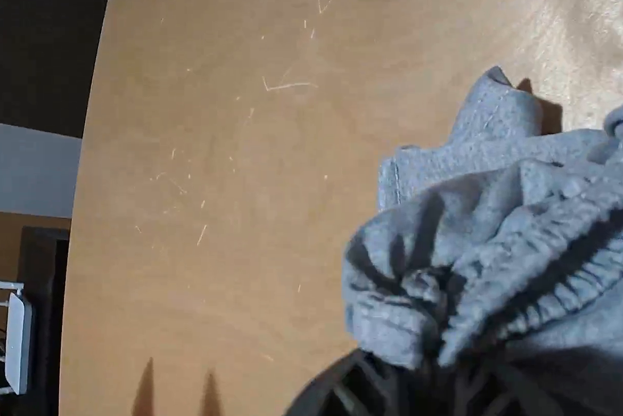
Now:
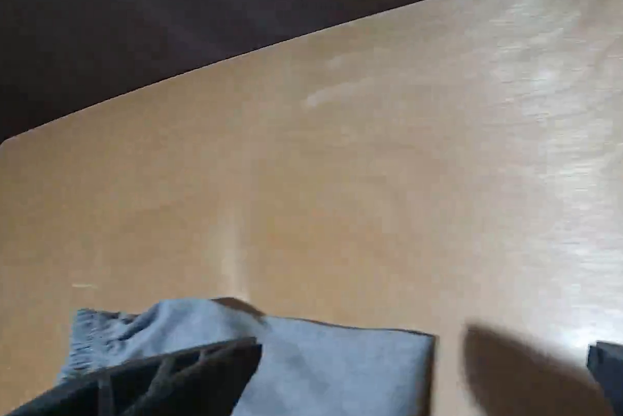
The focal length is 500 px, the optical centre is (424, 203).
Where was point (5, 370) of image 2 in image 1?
[157, 217]
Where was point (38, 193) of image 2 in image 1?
[187, 0]
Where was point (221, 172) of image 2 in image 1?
out of view
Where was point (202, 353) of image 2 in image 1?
on the gripper
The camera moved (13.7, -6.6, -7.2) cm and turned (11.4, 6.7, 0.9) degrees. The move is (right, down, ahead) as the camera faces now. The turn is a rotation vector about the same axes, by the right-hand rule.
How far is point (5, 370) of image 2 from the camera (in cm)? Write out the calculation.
Match in image 1: (157, 217)
Lens distortion: too large to triangulate
Depth ≈ 37.5 cm
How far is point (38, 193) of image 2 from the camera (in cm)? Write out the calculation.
Match in image 1: (187, 0)
Lens distortion: too large to triangulate
Depth ≈ 42.1 cm
